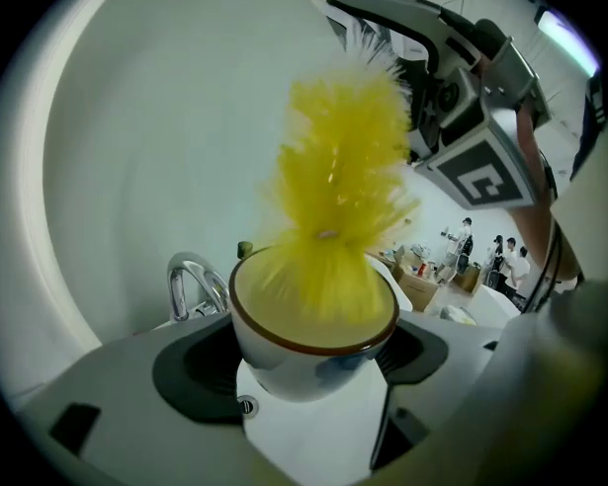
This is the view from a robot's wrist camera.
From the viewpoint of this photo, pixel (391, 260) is 207 cm away.
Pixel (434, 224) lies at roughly 230 cm from the camera.
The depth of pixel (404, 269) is 188 cm.
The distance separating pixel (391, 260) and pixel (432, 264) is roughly 97 cm.
